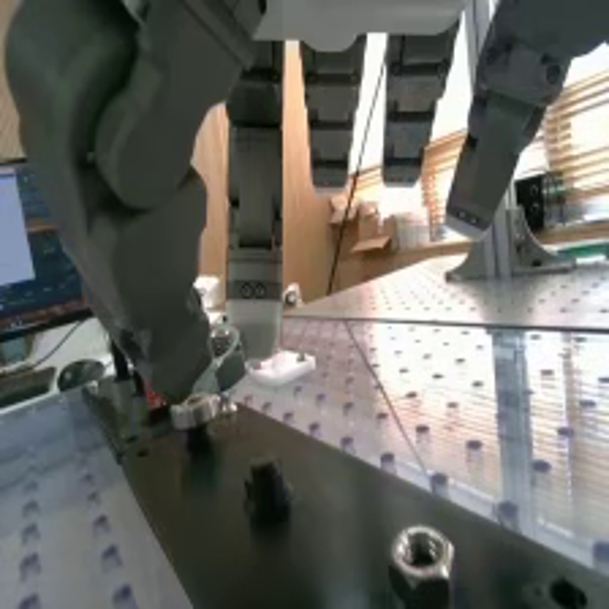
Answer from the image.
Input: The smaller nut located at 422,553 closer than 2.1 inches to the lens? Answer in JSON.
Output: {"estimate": false}
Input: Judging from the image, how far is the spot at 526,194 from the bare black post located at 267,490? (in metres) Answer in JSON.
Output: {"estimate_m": 2.450}
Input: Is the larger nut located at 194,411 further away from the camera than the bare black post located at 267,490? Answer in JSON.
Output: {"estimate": true}
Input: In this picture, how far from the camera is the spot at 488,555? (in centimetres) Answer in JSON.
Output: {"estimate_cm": 9.2}
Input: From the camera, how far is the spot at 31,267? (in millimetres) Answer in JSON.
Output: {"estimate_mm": 869}
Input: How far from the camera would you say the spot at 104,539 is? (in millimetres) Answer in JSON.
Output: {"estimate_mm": 144}
